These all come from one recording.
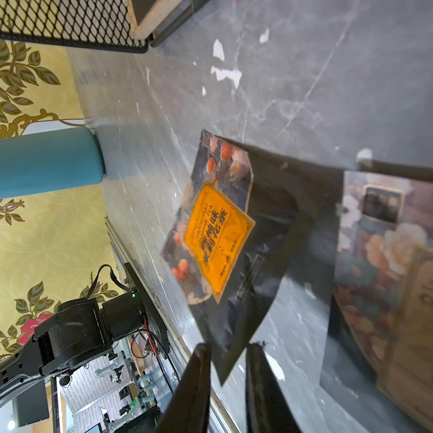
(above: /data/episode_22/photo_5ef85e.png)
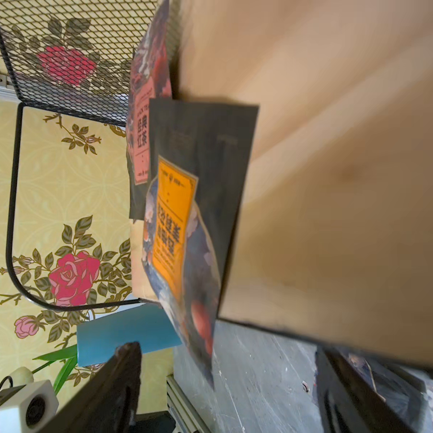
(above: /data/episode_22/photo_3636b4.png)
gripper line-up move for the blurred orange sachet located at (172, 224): Left by 2.0 cm; up by 4.4 cm
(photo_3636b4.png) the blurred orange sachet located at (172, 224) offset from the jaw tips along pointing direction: 2.0 cm
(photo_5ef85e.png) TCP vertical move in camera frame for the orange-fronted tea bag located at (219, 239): Up
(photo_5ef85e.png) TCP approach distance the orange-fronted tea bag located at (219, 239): 2.0 cm
